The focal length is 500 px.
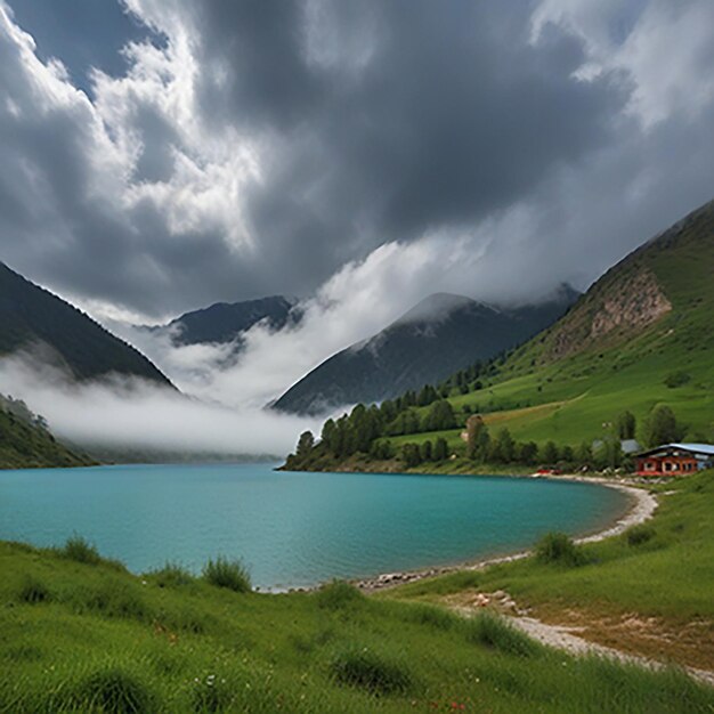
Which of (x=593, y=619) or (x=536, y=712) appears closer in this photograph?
(x=536, y=712)

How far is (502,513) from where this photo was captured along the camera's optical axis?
68.9 meters

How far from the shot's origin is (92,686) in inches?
243

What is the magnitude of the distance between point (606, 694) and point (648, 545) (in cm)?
2716

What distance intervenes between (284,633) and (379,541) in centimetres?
3775

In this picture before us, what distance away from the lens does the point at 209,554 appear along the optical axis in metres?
42.9

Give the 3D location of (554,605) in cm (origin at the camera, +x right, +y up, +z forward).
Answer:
(857, -1075, 2159)

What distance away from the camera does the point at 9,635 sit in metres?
9.76

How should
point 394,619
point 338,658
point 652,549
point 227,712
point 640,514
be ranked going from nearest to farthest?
point 227,712
point 338,658
point 394,619
point 652,549
point 640,514

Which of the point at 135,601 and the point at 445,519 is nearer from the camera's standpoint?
the point at 135,601

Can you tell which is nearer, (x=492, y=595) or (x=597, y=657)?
(x=597, y=657)

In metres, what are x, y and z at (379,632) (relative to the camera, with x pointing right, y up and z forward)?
(0.70, -8.71, 15.75)

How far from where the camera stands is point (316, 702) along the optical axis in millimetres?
6730

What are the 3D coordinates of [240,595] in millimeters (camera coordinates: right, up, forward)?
(-4597, -9395, 19594)

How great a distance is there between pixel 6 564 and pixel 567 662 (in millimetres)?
17871

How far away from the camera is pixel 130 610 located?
1409cm

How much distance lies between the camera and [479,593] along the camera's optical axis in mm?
26625

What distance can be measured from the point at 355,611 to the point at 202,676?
12734 mm

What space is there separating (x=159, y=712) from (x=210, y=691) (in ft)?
2.11

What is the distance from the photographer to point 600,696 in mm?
8695

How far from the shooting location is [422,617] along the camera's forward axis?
706 inches

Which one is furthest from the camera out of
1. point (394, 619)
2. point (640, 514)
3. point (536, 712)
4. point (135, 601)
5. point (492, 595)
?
point (640, 514)

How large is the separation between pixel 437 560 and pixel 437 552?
3149mm
